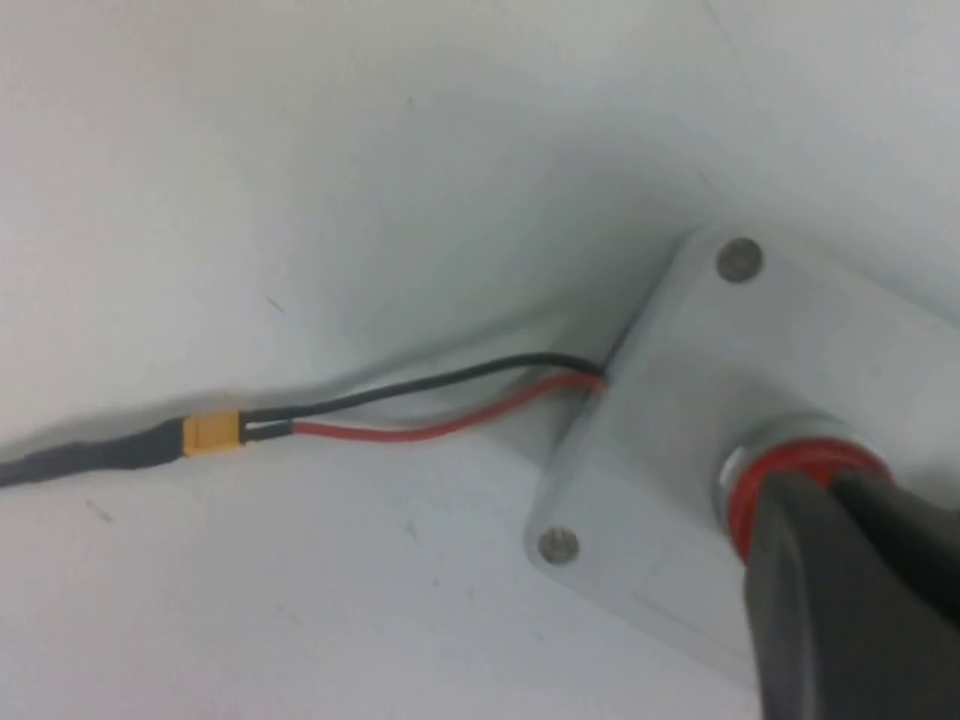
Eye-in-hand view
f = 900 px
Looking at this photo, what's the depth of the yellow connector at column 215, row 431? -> 9.3 in
